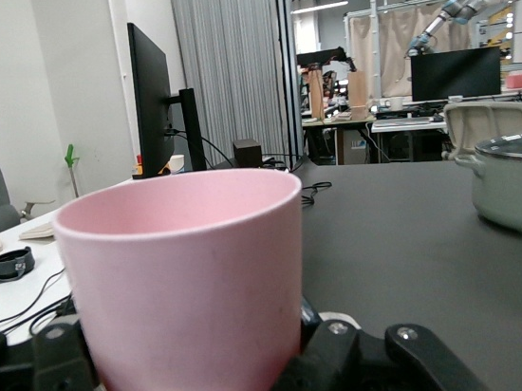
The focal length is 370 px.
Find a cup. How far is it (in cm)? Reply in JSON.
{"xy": [184, 278], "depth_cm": 7.9}
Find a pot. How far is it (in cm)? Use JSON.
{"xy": [504, 183], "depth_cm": 62.6}
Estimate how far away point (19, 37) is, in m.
2.313
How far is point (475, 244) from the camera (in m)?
0.618
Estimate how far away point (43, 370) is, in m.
0.091
